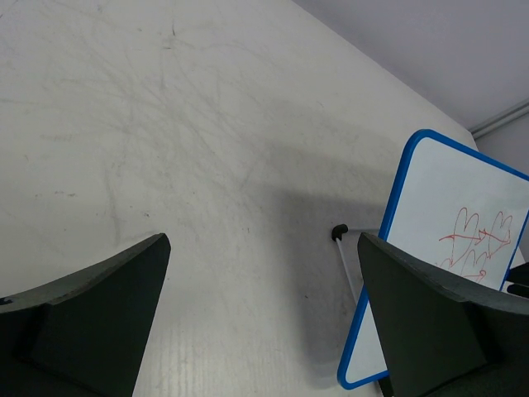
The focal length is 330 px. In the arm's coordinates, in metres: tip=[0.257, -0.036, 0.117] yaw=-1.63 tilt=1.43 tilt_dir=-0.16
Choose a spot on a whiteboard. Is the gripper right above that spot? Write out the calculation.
Whiteboard: at (458, 207)
Spot straight below the gripper: (174, 292)
Offset right in the picture ≈ 0.205 m
Offset up in the picture ≈ 0.079 m
Picture right, in the arm's axes = (cos(yaw), sin(yaw)) = (cos(-1.63), sin(-1.63)) = (-0.059, -0.998)
Picture up, in the arm's axes = (-sin(yaw), cos(yaw)) = (0.998, -0.059)
Move = offset right × picture right + offset up × picture up = 0.205 × (-0.059, -0.998) + 0.079 × (0.998, -0.059) = (0.067, -0.209) m
Goal = tip + move = (0.257, -0.036) + (0.067, -0.209) = (0.324, -0.245) m
Length of the move = √(0.067² + (-0.209)²) = 0.219 m
Lined up (within 0.02 m)? 0.219 ≥ 0.02, so no
